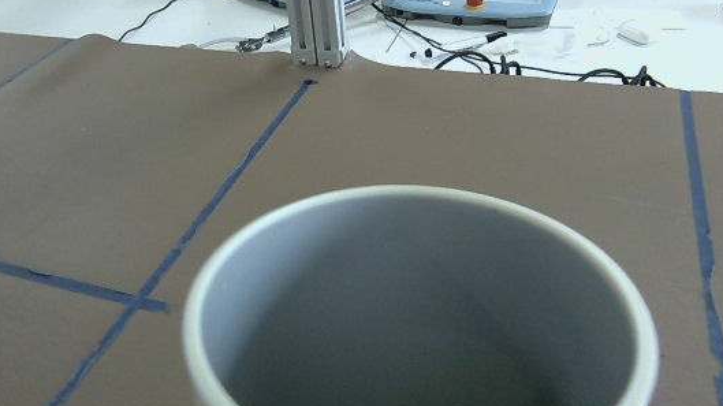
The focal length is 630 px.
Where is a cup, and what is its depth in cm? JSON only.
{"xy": [392, 313], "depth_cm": 15.8}
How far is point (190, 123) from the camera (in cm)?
68.9
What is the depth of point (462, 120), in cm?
64.6
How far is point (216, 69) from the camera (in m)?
0.794
